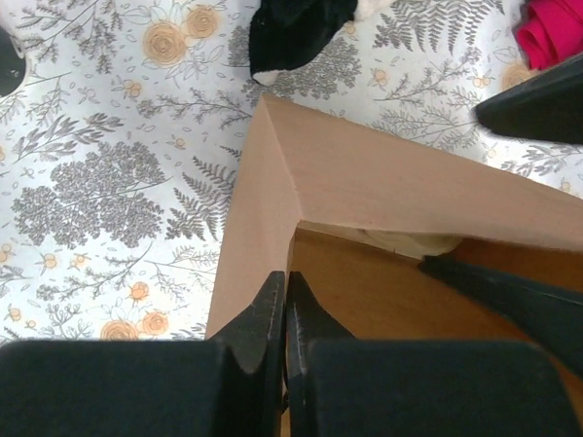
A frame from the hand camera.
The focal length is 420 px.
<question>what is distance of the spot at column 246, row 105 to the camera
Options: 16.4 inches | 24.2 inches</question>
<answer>16.4 inches</answer>
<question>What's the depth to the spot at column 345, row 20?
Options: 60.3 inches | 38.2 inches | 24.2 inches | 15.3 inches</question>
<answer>15.3 inches</answer>
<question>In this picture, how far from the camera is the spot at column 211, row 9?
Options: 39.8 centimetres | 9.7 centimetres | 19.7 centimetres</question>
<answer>39.8 centimetres</answer>
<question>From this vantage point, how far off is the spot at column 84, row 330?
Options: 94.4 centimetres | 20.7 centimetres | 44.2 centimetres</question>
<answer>44.2 centimetres</answer>
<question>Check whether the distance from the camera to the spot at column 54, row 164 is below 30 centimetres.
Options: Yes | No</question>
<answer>No</answer>
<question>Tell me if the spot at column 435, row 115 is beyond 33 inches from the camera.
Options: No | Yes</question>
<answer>No</answer>
